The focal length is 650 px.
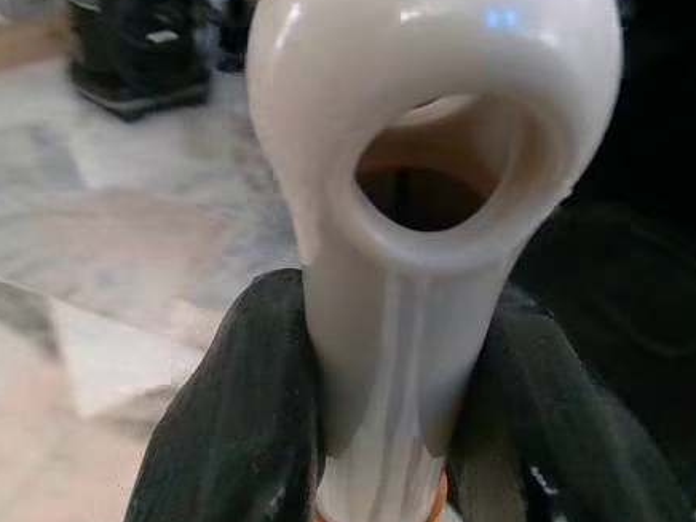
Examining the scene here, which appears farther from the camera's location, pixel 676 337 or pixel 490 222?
pixel 676 337

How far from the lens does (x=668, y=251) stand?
3.289 ft

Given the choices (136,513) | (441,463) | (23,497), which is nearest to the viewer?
(136,513)

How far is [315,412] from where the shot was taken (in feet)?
0.23

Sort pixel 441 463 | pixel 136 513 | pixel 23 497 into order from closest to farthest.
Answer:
pixel 136 513
pixel 441 463
pixel 23 497

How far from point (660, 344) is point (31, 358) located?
0.91m

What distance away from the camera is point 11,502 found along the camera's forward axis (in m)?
0.84

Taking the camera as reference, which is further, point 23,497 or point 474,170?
point 23,497

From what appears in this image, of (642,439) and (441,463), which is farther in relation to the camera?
(441,463)

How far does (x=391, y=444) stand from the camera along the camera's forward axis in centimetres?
8.2

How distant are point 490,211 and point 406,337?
0.051 feet

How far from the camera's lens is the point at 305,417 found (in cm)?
6.7

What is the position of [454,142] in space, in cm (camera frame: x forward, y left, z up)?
(6.5, -1.1, 1.2)

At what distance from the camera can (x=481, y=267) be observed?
0.06m

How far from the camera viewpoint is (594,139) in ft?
0.20

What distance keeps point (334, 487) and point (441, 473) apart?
16mm

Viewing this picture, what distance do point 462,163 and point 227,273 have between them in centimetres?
114.3

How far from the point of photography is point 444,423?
0.268ft

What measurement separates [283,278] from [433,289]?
0.087ft

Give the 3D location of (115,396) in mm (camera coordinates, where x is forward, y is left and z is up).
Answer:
(968, 348, -204)

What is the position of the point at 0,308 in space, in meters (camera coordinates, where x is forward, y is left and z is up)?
(1.062, 0.575, -0.080)

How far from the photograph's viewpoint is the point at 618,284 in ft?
3.04
